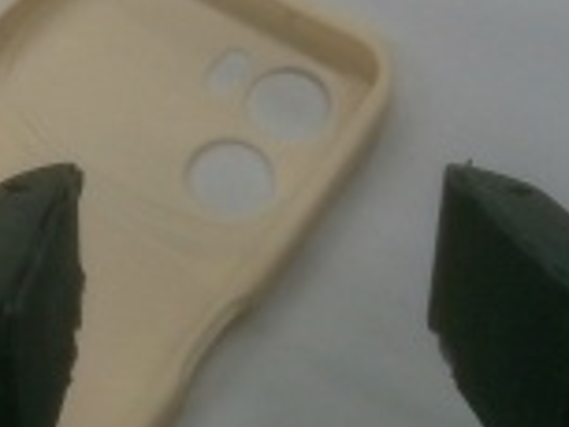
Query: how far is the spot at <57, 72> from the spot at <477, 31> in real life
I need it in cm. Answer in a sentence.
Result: The vector from the spot at <477, 31> to the spot at <57, 72> has a length of 9.2 centimeters.
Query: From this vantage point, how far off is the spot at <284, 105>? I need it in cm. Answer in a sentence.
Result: Seen from the camera, the spot at <284, 105> lies at a depth of 17.1 centimeters.
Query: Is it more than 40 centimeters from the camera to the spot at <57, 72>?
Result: No.
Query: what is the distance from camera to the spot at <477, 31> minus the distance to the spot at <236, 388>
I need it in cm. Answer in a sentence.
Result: Relative to the camera, the spot at <477, 31> is deeper than the spot at <236, 388> by 3.1 centimeters.
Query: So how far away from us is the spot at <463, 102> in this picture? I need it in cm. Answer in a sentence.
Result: Relative to the camera, the spot at <463, 102> sits at a depth of 17.3 centimeters.
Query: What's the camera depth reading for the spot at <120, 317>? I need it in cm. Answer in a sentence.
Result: The spot at <120, 317> appears at a camera distance of 15.3 centimeters.
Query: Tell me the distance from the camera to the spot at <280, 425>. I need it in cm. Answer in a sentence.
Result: The depth of the spot at <280, 425> is 14.6 centimeters.
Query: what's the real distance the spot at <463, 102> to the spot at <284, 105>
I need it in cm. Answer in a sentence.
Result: Measured in 3D, the distance from the spot at <463, 102> to the spot at <284, 105> is 3.7 centimeters.
